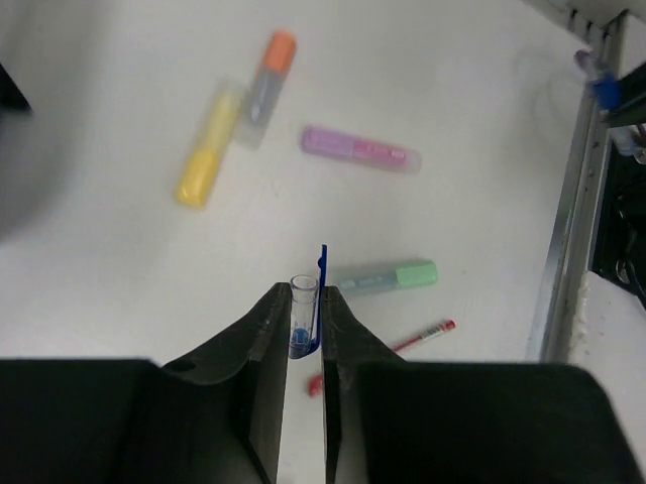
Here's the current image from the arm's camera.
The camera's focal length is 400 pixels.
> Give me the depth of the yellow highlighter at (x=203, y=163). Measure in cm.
about 31 cm
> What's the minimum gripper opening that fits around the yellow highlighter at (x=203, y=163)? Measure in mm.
about 22 mm
